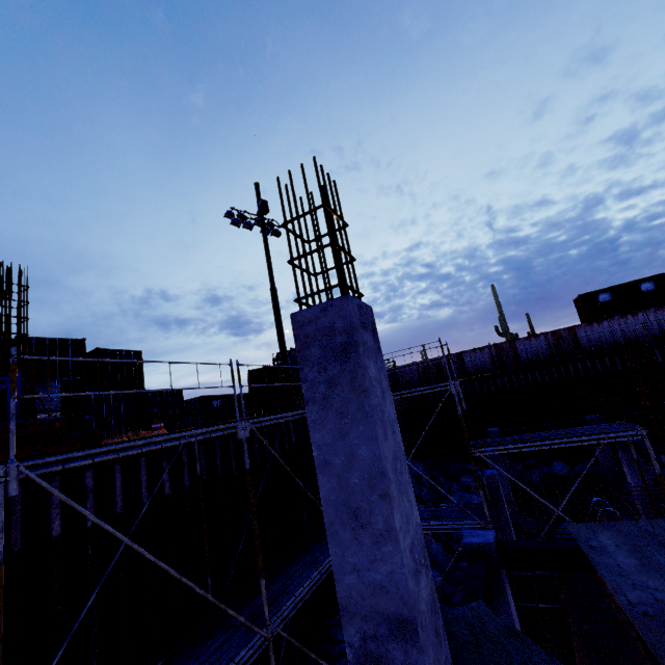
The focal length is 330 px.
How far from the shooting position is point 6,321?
375 inches

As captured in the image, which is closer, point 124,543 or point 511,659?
point 511,659

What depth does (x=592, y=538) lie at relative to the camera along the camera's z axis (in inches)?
241

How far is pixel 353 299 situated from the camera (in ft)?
9.64

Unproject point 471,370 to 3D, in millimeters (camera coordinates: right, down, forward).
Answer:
(11401, 3117, 27328)

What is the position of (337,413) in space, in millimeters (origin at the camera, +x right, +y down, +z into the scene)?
(39, 669, 2764)

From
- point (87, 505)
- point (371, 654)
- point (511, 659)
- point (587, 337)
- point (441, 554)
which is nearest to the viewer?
point (371, 654)

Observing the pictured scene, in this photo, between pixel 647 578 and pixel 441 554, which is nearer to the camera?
pixel 647 578

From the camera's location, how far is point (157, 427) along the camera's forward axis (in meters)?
15.6

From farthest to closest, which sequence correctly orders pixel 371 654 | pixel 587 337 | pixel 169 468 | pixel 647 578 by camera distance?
pixel 587 337
pixel 169 468
pixel 647 578
pixel 371 654

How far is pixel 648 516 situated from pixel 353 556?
1663 centimetres

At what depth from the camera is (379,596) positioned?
245 centimetres

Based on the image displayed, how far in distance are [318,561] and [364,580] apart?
777 centimetres

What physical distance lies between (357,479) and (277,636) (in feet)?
30.5

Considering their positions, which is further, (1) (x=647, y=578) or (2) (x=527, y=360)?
(2) (x=527, y=360)

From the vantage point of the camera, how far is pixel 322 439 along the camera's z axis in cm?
280

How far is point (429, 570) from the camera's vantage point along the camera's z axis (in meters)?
2.82

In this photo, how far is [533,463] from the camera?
20172 millimetres

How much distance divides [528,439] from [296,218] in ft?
31.2

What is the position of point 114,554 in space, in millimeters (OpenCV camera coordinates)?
(-3908, 3982, 5969)

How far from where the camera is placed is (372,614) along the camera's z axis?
246 centimetres

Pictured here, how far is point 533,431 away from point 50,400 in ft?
76.2

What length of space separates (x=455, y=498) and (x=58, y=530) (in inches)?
720
